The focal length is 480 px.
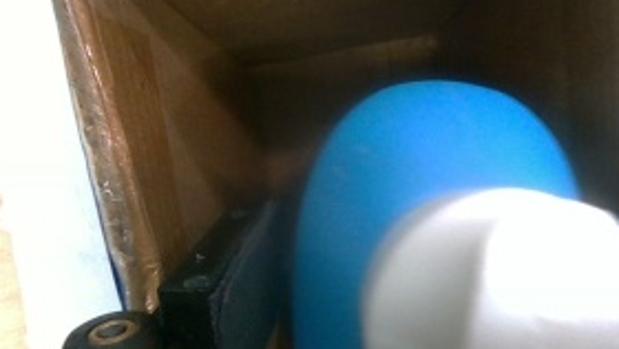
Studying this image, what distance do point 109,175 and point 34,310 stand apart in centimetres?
20.2

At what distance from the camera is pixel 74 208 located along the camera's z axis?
0.836 feet

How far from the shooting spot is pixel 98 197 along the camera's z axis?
0.318 ft

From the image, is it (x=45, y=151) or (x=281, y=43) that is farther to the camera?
(x=45, y=151)

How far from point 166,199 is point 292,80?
16.0 cm

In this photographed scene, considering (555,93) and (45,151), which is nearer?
(555,93)

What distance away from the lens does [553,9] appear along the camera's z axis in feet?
0.424

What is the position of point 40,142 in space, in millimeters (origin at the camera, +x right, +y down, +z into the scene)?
(-130, -15, 255)

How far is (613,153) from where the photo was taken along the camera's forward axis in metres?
0.110

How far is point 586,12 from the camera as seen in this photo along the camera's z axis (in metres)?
0.115

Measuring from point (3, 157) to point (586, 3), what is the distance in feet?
0.864

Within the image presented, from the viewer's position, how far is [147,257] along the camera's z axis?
0.081 metres

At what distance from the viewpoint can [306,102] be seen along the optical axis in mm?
243

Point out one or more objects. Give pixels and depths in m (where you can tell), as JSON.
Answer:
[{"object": "white cap", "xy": [458, 299]}, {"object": "open cardboard box", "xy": [180, 78], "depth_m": 0.140}]

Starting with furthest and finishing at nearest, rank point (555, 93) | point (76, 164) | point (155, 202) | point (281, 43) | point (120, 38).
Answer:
point (76, 164) → point (281, 43) → point (555, 93) → point (120, 38) → point (155, 202)

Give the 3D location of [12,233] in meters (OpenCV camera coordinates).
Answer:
(-0.146, 0.030, 0.258)

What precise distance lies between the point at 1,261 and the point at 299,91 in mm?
172

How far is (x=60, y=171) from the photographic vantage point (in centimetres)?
25.5
